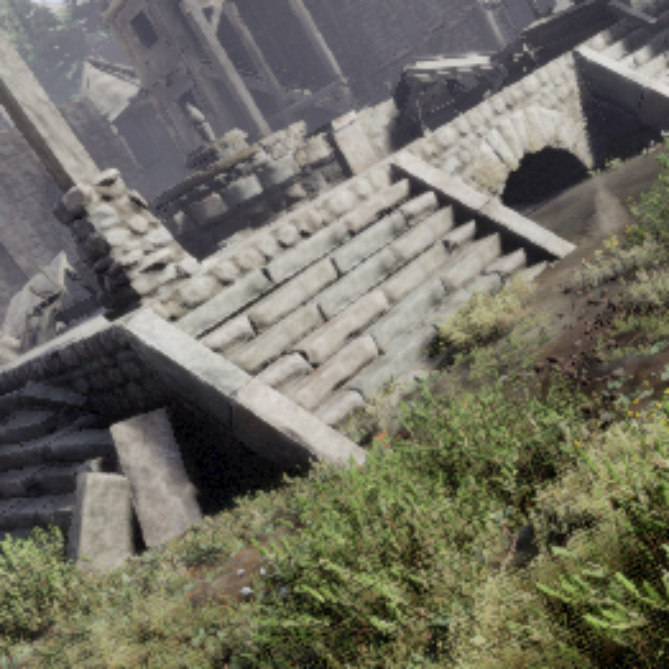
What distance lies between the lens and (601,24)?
13.7 m

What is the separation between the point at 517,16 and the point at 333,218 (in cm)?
3787

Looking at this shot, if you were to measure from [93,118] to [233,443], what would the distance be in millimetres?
31501

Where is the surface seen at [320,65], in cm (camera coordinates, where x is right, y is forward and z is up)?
(-15, 3300, 989)

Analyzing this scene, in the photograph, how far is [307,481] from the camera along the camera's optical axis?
645 centimetres

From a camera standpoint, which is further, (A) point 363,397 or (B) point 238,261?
(B) point 238,261

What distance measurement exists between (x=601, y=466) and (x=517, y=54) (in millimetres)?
11670

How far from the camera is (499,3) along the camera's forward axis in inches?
1311

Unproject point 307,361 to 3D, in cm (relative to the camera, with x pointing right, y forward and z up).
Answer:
(-18, 748, -26)

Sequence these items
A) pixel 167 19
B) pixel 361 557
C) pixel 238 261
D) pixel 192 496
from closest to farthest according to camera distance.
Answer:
1. pixel 361 557
2. pixel 192 496
3. pixel 238 261
4. pixel 167 19

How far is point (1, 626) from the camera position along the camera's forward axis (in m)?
7.02

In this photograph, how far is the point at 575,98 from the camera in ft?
38.7

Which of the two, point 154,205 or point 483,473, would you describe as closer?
point 483,473

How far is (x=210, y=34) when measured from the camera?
21787 millimetres

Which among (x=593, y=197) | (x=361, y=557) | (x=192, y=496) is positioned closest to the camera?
(x=361, y=557)

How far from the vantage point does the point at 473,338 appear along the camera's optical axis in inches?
288

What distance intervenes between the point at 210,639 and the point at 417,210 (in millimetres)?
5560

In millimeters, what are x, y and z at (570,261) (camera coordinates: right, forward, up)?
(2437, 8233, 748)

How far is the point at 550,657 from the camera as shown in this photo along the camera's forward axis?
9.18 ft

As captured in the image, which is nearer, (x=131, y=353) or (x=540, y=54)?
(x=131, y=353)

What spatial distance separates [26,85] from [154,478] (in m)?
3.73

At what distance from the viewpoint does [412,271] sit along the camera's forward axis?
27.6 ft

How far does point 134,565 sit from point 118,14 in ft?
97.6
